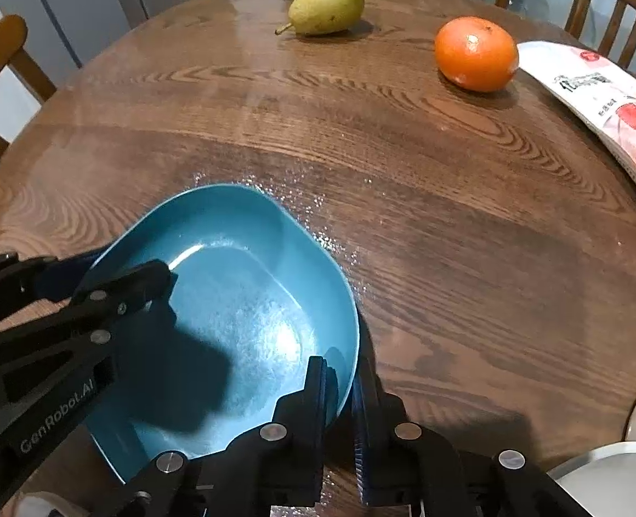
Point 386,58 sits 23.0 cm from the camera.
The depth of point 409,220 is 16.8 cm.
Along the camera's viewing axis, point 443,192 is 17.4 cm out.
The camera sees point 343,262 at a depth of 16.1 cm.
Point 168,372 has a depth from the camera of 14.2 cm.
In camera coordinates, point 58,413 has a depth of 6.2 cm.
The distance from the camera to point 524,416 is 12.2 cm.
